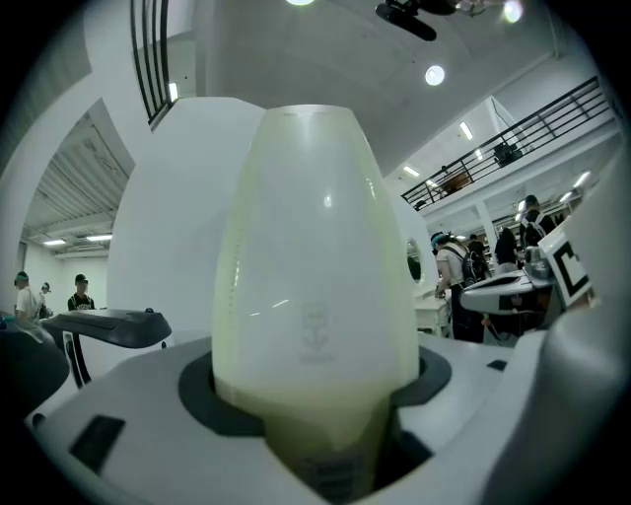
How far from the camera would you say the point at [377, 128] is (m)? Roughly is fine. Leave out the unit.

3.5

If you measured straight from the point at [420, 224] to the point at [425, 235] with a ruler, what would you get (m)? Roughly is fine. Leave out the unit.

0.2

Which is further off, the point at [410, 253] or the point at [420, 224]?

point at [420, 224]

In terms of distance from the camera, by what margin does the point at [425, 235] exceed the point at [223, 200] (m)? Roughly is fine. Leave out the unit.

1.1

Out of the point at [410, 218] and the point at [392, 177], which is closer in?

point at [410, 218]

